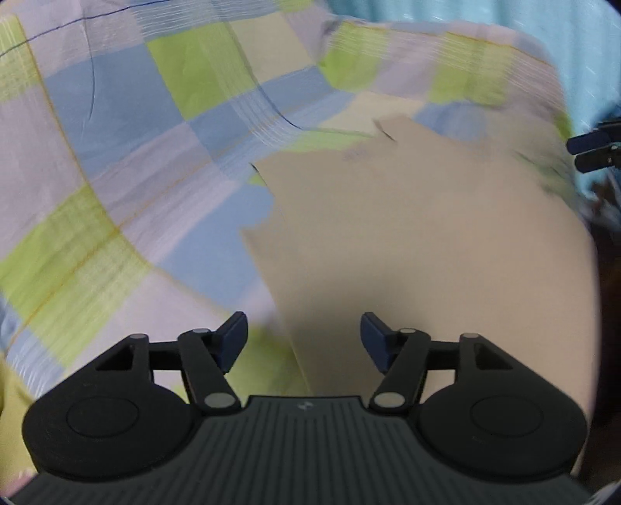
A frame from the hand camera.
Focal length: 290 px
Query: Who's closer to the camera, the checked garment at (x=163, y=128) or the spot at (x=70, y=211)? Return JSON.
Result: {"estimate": "spot at (x=70, y=211)"}
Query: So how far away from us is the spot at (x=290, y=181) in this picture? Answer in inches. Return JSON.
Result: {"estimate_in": 14.6}
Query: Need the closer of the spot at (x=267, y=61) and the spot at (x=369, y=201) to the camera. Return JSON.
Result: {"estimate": "spot at (x=369, y=201)"}
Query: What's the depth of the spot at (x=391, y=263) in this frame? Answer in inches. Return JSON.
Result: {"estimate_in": 9.1}
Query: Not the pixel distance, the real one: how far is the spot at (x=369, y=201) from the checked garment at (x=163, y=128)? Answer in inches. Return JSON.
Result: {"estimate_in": 11.3}
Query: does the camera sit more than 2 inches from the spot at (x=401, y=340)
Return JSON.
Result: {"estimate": true}
